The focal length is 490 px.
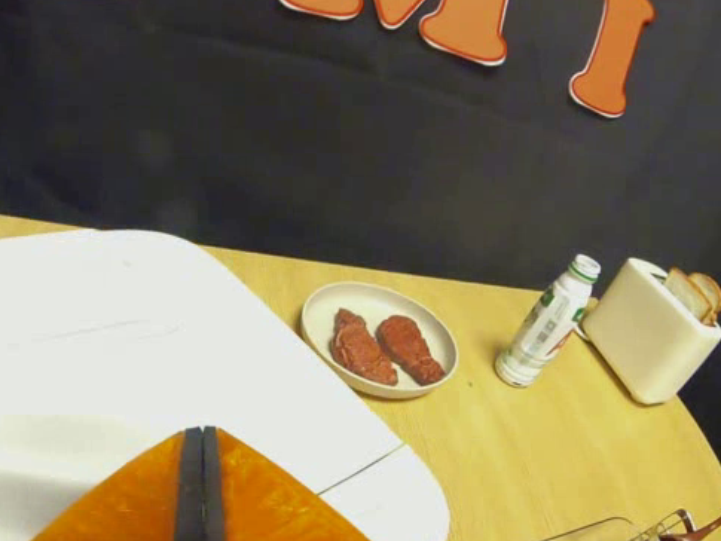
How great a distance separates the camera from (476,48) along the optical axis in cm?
58.1

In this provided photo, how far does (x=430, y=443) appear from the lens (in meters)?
0.418

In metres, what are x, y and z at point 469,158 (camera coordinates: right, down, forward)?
(0.168, -0.180, 0.677)

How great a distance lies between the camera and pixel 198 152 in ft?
2.016

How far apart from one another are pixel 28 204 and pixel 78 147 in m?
0.156

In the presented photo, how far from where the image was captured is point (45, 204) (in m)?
0.621

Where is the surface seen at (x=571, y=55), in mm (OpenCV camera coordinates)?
(350, -340, 602)

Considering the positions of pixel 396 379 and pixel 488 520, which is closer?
pixel 488 520

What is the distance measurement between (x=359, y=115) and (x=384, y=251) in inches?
9.82

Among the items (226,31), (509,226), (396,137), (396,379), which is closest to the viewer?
(396,379)

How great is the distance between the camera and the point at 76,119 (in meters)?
0.550

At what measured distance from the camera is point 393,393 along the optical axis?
0.438 metres

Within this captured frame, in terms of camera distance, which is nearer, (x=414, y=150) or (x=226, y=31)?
(x=226, y=31)

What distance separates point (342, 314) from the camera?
518 mm

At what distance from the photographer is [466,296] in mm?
688

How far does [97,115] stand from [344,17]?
37.5 cm

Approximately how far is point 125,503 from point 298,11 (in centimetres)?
60.7

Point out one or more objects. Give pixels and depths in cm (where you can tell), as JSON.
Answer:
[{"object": "white rice cooker", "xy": [79, 370]}, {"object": "wooden table", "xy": [555, 459], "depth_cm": 44.0}, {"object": "small bottle", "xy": [549, 321], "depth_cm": 48.2}, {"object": "white toaster", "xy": [651, 329]}]
